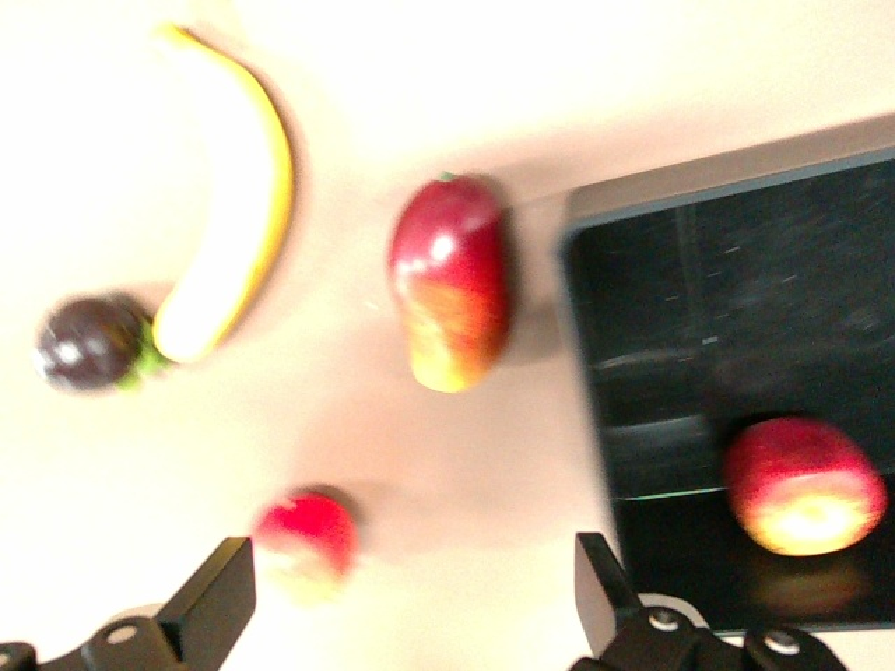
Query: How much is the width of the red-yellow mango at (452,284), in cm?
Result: About 6.0 cm.
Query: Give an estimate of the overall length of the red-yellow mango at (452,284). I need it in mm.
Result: About 111 mm.
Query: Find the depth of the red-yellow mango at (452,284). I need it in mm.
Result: About 259 mm.
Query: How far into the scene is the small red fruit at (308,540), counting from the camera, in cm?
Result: About 36.5 cm.
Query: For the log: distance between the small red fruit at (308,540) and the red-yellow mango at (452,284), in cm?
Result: About 21.6 cm.
